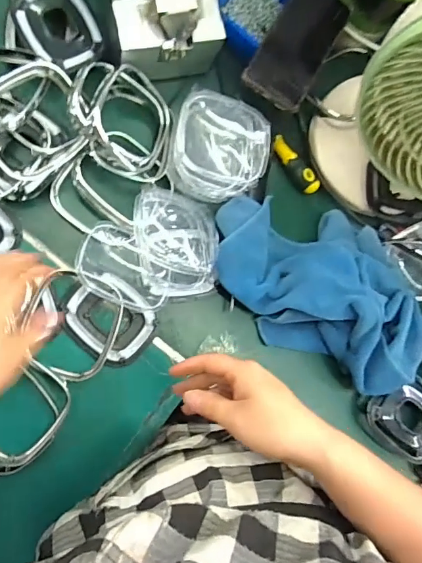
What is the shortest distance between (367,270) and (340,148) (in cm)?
16.5

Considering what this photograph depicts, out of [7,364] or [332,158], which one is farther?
[332,158]

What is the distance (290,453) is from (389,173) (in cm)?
30.9

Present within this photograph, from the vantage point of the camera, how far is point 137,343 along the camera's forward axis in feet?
1.71

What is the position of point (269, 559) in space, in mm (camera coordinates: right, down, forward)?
(36, 180, 297)

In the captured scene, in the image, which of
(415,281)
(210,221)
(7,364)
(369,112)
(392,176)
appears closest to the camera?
(7,364)

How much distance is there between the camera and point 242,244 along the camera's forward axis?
540 millimetres

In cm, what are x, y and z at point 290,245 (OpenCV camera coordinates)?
(9.6, -4.5, 57.6)

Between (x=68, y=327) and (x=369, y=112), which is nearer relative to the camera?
(x=369, y=112)

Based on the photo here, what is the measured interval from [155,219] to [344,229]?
24.3cm

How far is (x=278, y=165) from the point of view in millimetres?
608

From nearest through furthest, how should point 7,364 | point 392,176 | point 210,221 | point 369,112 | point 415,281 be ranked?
1. point 7,364
2. point 369,112
3. point 392,176
4. point 210,221
5. point 415,281

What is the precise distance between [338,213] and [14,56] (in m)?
0.44

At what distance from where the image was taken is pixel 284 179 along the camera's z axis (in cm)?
61.3

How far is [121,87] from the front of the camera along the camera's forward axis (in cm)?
52.5

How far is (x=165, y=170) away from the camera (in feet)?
1.77

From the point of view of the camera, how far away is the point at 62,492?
0.54 meters

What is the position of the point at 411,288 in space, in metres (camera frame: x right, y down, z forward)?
(0.252, 0.009, 0.605)

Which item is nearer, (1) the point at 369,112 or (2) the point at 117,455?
(1) the point at 369,112

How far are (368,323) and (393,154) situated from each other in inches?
7.33

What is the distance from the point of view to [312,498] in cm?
39.7

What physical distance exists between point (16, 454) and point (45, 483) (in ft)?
0.27

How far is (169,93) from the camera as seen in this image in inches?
23.16
